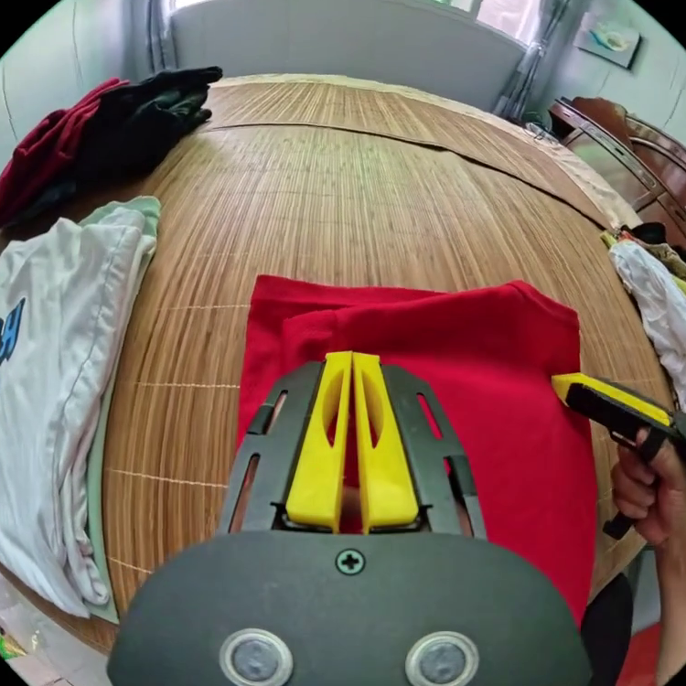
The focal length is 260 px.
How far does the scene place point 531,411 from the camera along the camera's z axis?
185mm

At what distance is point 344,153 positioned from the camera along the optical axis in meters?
0.37

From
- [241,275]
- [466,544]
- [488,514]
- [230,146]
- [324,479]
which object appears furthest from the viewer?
[230,146]

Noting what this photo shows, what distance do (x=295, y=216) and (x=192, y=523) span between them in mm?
307

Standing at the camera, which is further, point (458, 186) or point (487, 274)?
point (458, 186)

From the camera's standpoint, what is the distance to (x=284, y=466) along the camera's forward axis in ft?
0.23

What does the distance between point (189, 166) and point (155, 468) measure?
43.7 centimetres

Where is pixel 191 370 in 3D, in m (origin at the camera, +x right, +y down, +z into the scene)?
(-0.118, 0.020, 0.181)

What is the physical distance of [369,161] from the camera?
1.202 ft

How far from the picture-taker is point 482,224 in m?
0.33

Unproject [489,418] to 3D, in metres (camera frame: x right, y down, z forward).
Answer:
(0.117, 0.058, 0.179)

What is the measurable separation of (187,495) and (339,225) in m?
0.29

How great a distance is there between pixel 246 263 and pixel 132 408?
164 millimetres

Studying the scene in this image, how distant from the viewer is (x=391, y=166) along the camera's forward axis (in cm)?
36.8

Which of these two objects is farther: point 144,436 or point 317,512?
point 144,436

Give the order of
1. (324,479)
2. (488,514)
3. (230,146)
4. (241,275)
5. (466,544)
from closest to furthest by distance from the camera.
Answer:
(466,544), (324,479), (488,514), (241,275), (230,146)

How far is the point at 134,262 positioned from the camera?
0.574ft

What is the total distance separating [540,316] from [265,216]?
306mm

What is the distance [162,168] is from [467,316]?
51.5 cm

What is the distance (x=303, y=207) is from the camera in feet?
0.94

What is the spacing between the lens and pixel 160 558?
11.1cm

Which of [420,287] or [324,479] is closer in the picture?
[324,479]

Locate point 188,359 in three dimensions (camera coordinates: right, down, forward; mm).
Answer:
(-123, 12, 184)
